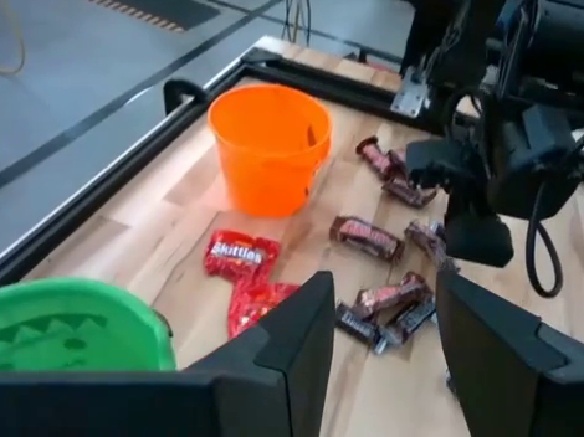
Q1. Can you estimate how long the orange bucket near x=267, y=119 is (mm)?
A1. 174 mm

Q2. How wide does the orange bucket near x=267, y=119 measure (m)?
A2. 0.123 m

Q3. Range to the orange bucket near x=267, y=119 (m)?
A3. 0.550 m

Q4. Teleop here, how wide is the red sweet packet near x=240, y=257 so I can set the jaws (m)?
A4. 0.074 m

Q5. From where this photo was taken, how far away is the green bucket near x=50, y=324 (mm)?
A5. 288 mm

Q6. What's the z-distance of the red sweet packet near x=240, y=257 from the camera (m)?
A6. 0.459 m

